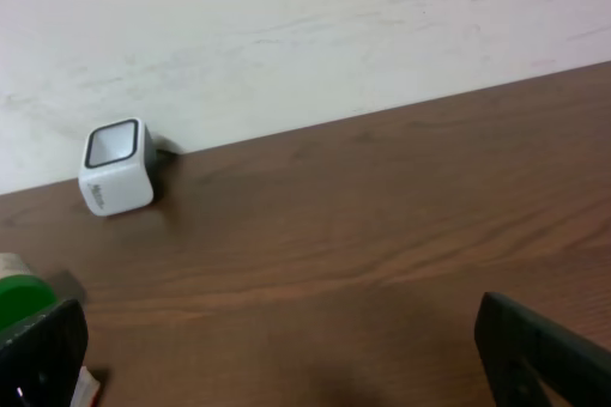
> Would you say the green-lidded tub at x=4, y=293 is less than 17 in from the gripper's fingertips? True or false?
True
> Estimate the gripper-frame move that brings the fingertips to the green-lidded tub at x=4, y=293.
Left by 8.6 in / down by 5.2 in / forward by 6.8 in
